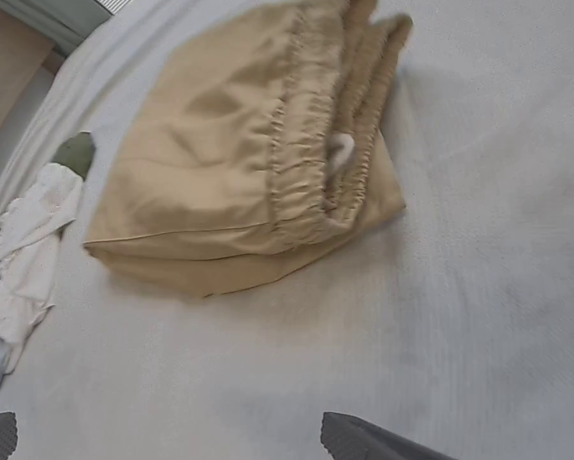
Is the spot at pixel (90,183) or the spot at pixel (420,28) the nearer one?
The spot at pixel (420,28).
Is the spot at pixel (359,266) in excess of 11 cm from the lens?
Yep.
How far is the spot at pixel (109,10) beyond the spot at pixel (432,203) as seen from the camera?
84.6 cm.
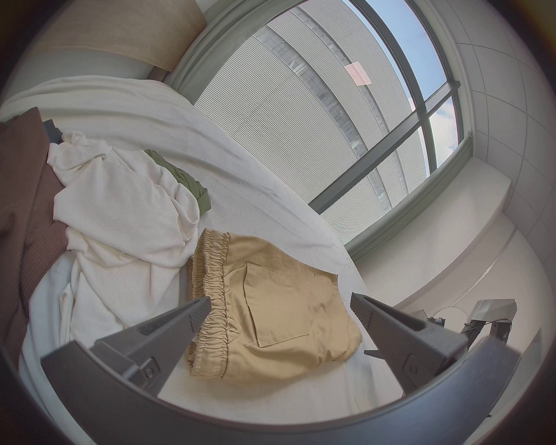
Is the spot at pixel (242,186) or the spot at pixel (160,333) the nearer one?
The spot at pixel (160,333).
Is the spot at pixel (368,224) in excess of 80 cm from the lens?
Yep.
